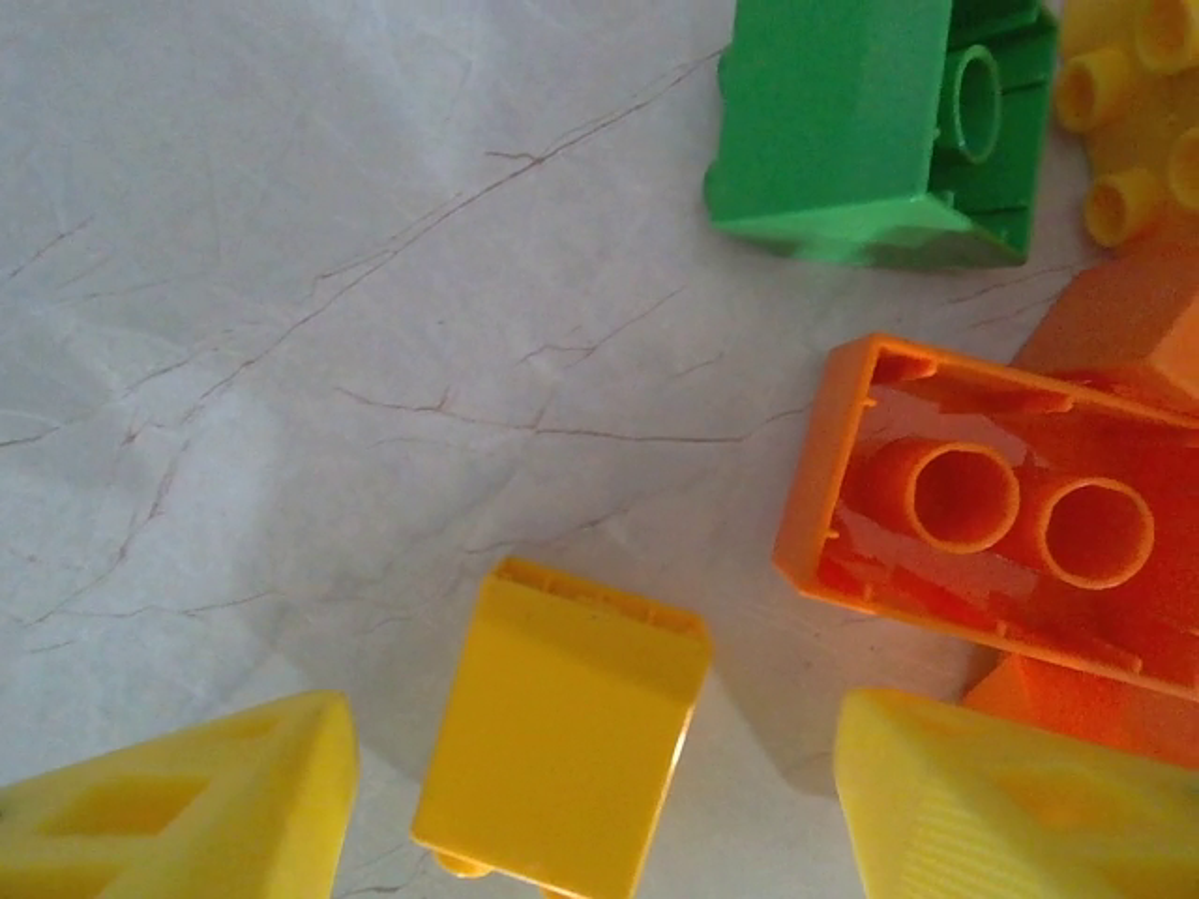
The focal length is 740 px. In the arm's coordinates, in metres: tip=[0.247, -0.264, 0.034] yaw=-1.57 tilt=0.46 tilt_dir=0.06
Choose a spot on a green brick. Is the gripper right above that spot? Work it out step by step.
Green brick: at (838, 167)
Where the gripper would land: (595, 730)
Error right in the image ≈ 0.028 m
Error up in the image ≈ 0.068 m
Image right, in the arm's axes = (cos(yaw), sin(yaw)) = (cos(-1.57), sin(-1.57)) = (0.001, -1.000)
Image up, in the arm's axes = (-sin(yaw), cos(yaw)) = (1.000, 0.001)
Move = error right × image right + error up × image up = 0.028 × (0.001, -1.000) + 0.068 × (1.000, 0.001) = (0.068, -0.028) m
New position = tip + move = (0.247, -0.264) + (0.068, -0.028) = (0.315, -0.292) m
Length of the move = √(0.068² + (-0.028)²) = 0.074 m
Lined up (within 0.02 m)? 0.074 ≥ 0.02, so no
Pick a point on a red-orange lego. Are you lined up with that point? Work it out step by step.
Red-orange lego: at (1089, 585)
Where the gripper would land: (595, 730)
Error right in the image ≈ 0.060 m
Error up in the image ≈ 0.019 m
Image right, in the arm's axes = (cos(yaw), sin(yaw)) = (cos(-1.57), sin(-1.57)) = (0.001, -1.000)
Image up, in the arm's axes = (-sin(yaw), cos(yaw)) = (1.000, 0.001)
Move = error right × image right + error up × image up = 0.060 × (0.001, -1.000) + 0.019 × (1.000, 0.001) = (0.019, -0.060) m
New position = tip + move = (0.247, -0.264) + (0.019, -0.060) = (0.266, -0.324) m
Length of the move = √(0.019² + (-0.060)²) = 0.063 m
Lined up (within 0.02 m)? 0.063 ≥ 0.02, so no
